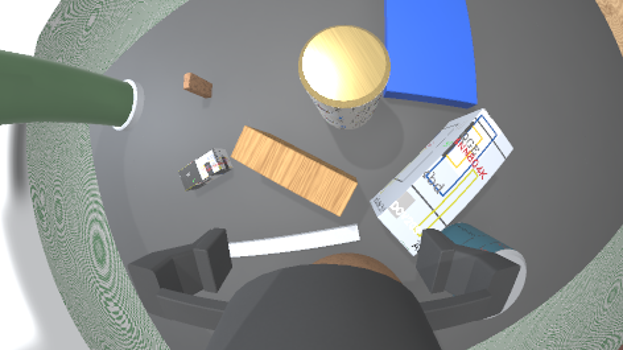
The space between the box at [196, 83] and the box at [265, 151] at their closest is 4.1 inches.
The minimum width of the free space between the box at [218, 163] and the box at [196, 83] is 3.0 inches.
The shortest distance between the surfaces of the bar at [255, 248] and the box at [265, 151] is 1.1 inches.
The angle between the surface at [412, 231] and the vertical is 90°.
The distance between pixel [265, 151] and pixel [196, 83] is 5.7 inches.
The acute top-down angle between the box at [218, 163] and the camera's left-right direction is 26°.
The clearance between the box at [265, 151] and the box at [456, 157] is 1.1 inches.
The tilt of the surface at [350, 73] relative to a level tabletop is 0°.
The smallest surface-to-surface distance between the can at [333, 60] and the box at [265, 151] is 1.6 inches.
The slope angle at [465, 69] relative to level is 0°.
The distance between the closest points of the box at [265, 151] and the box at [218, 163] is 1.5 inches.
